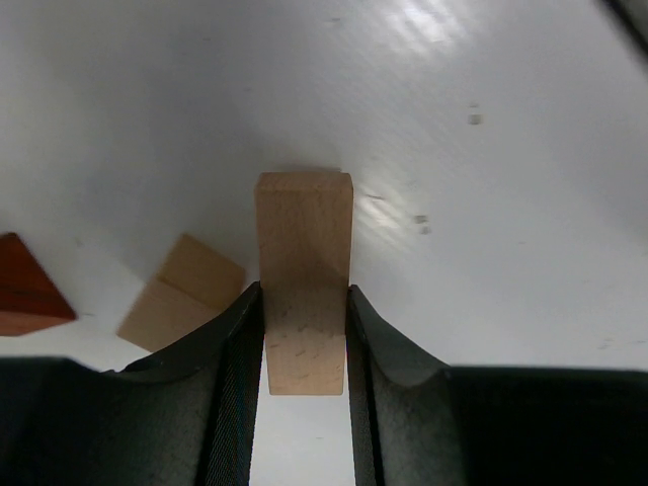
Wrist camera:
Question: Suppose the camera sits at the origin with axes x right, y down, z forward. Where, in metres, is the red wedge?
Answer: (-0.107, 0.016, 0.141)

